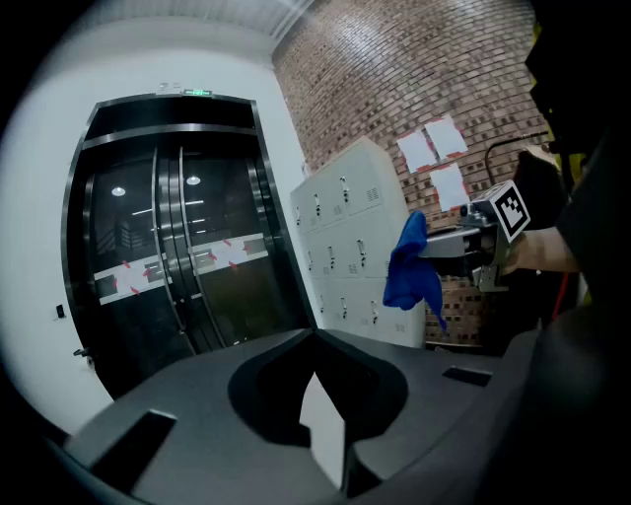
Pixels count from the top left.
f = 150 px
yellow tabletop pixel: can't see any yellow tabletop
cloth (x, y): (408,264)
